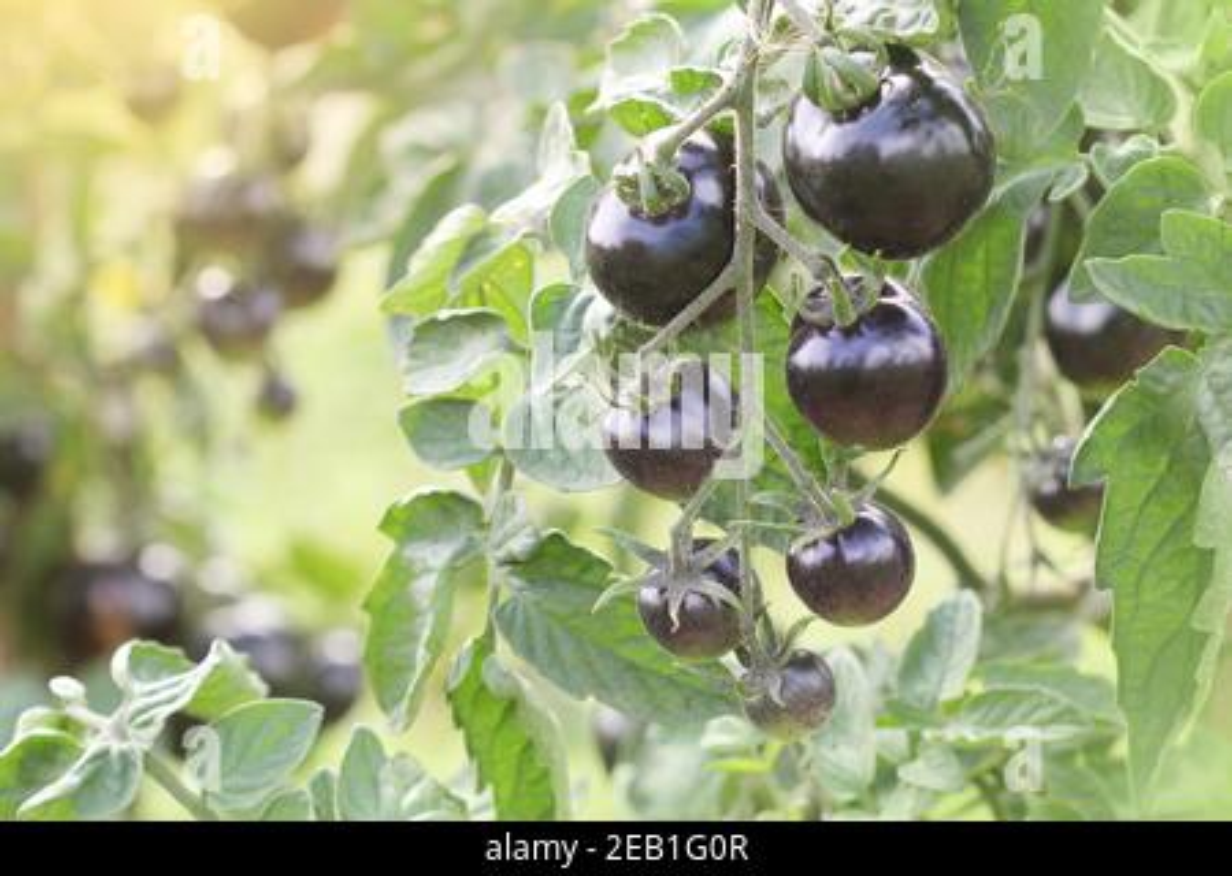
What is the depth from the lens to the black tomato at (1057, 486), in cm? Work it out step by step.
Opposite edges: (1065, 436), (1066, 531)
Real span parallel to the image plane ≈ 2.3 cm
Apparent span = √((1066 − 1065)² + (531 − 436)²) = 95 px
Focal length ≈ 3260 px
Depth = focal length × real span / apparent span = 3260 × 2.3 / 95 = 78.9 cm
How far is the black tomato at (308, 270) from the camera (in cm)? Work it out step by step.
Opposite edges: (303, 223), (303, 306)
Real span parallel to the image plane ≈ 3.1 cm
Apparent span = 306 − 223 = 83 px
Depth = focal length × real span / apparent span = 3260 × 3.1 / 83 = 121.8 cm
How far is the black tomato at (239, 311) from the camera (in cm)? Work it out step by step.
Opposite edges: (196, 311), (281, 310)
Real span parallel to the image plane ≈ 3.1 cm
Apparent span = √((281 − 196)² + (311 − 310)²) = 85 px
Depth = focal length × real span / apparent span = 3260 × 3.1 / 85 = 118.9 cm
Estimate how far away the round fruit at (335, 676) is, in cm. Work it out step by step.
Opposite edges: (334, 628), (333, 723)
Real span parallel to the image plane ≈ 3.7 cm
Apparent span = √((334 − 333)² + (723 − 628)²) = 95 px
Depth = focal length × real span / apparent span = 3260 × 3.7 / 95 = 127.0 cm
